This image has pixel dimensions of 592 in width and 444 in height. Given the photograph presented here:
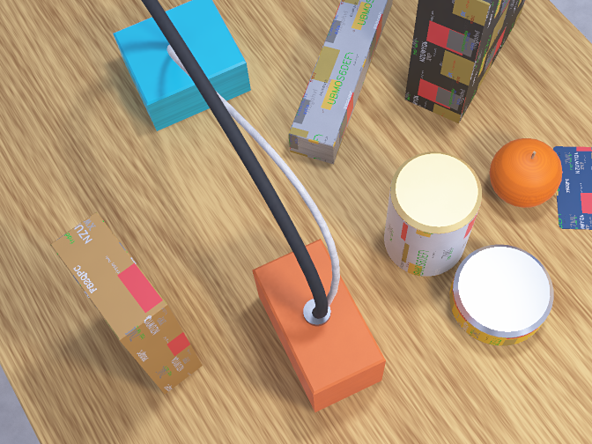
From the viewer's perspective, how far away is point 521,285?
0.750 m

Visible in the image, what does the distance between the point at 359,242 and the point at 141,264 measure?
0.207 meters

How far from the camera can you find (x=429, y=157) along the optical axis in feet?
2.360

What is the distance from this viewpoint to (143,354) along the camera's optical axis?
65.0cm

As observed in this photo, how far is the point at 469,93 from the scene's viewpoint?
821 millimetres

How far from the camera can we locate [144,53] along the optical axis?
33.14 inches

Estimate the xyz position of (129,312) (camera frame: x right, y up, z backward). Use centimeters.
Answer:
(-11.8, -6.4, -60.6)

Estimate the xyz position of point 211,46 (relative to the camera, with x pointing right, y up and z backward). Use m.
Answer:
(-0.082, 0.172, -0.841)

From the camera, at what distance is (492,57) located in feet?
2.819

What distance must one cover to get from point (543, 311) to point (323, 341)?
0.632ft

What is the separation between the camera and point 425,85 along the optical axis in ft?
2.716

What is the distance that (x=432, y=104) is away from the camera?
2.786 ft

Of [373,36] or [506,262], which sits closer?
[506,262]

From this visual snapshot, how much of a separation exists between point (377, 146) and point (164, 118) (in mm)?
212

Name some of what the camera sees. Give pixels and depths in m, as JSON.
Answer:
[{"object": "box", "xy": [128, 301], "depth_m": 0.609}, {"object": "can", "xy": [501, 295], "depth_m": 0.748}, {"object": "card", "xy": [587, 188], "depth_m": 0.821}]

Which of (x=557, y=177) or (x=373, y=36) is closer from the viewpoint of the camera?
(x=557, y=177)

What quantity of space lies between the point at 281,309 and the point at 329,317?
40 millimetres
